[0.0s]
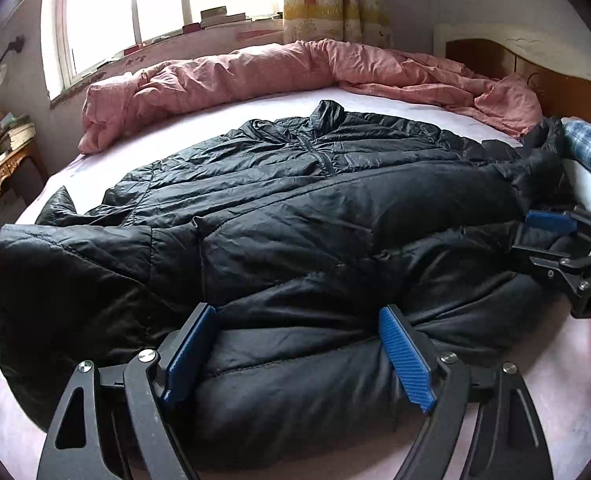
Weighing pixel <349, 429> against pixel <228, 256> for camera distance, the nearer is pixel <349, 429>.
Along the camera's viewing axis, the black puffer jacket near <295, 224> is 5 in out.
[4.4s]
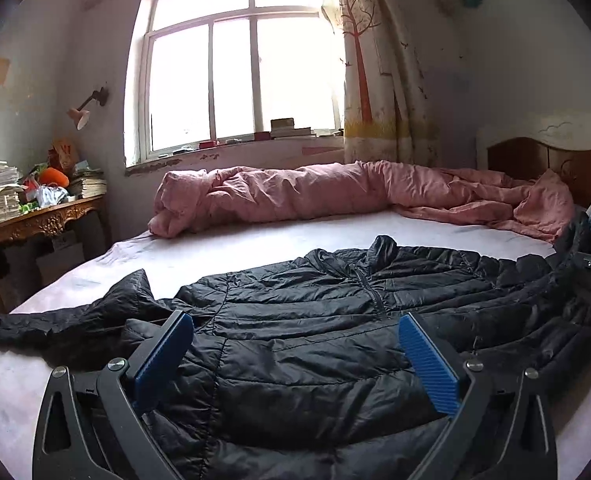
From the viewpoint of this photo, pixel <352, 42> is 36 in away.
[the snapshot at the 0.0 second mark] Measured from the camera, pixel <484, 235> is 4 in away.
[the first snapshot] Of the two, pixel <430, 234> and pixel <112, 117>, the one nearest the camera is pixel <430, 234>.
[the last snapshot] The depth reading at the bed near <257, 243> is 26 in.
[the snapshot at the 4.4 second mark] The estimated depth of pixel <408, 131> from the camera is 40 in.
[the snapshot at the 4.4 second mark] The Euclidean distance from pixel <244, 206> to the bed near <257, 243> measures 10 in.
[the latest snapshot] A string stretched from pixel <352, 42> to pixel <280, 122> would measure 24 in.
